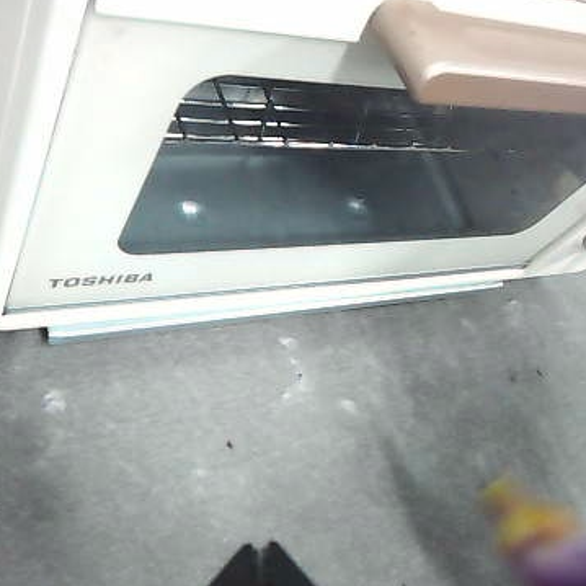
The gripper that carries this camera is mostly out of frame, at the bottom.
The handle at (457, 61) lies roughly 14 cm from the fingertips.
